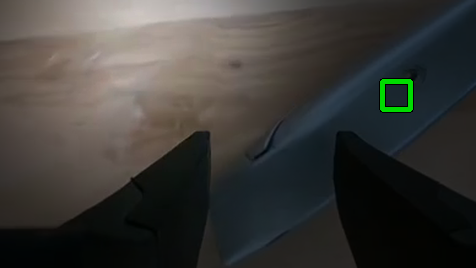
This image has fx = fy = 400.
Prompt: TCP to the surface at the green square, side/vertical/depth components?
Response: 4.4 cm to the right / 0.4 cm up / 2.7 cm forward

